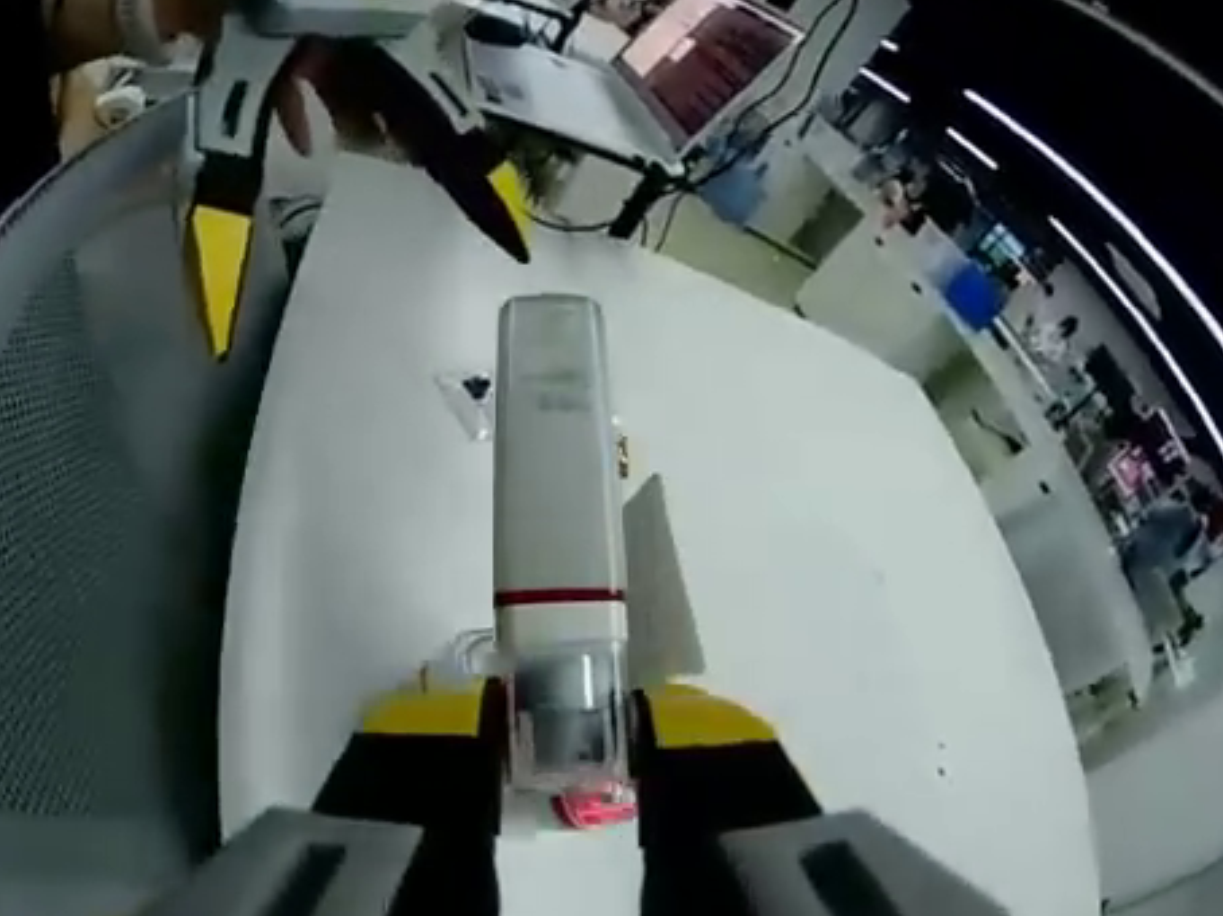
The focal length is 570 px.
Compared with the laptop, does the white tube need the focus ring turned more toward infinity?
=> No.
Which of the white tube or the laptop has the larger y coordinate if y increases downward in the image?
=> The white tube.
In the OpenGL convention, where the camera looks down the negative z axis, which object has the more negative z value, the red cap @ 593,804 or the laptop?
=> The laptop.
